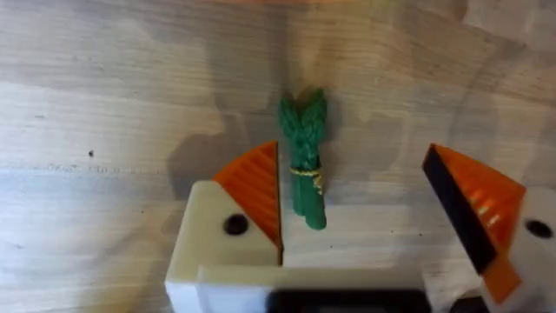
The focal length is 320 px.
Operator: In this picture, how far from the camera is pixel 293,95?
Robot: 22.4 centimetres
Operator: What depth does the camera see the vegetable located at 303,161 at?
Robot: 21.8 centimetres
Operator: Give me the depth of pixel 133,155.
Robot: 20.2 centimetres
